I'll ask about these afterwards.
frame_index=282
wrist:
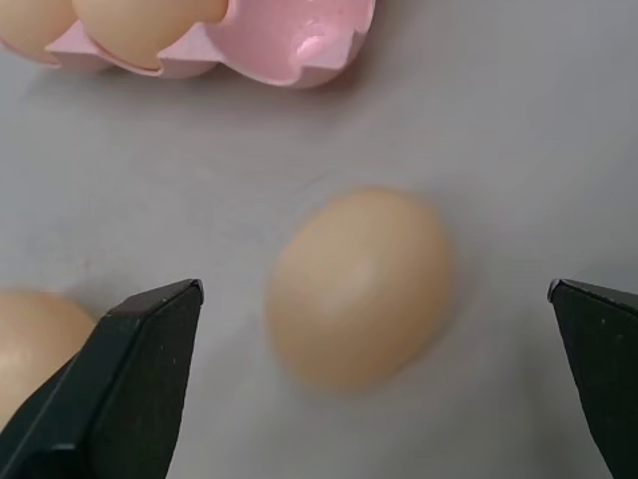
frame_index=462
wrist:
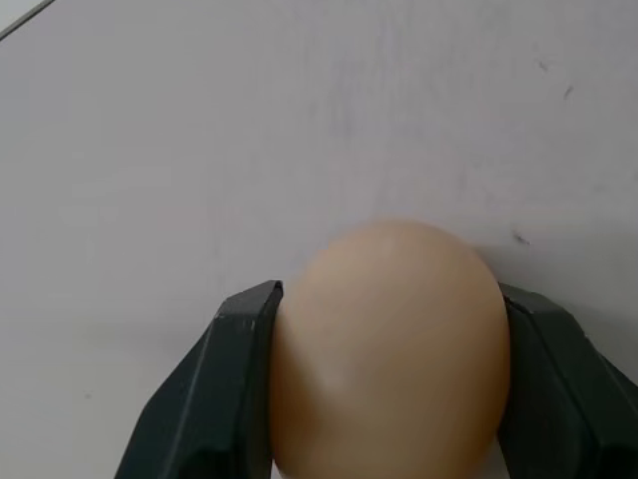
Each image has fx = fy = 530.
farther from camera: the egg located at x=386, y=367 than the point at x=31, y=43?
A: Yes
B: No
B
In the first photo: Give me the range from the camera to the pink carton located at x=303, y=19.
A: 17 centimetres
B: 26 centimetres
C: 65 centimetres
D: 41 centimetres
A
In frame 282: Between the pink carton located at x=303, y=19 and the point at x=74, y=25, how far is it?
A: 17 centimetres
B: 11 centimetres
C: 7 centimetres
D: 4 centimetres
C
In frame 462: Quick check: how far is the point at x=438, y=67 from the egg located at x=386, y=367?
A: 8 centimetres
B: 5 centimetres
A
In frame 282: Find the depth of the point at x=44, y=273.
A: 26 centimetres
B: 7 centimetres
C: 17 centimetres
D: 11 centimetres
C
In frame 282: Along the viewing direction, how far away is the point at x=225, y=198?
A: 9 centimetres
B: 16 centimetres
B
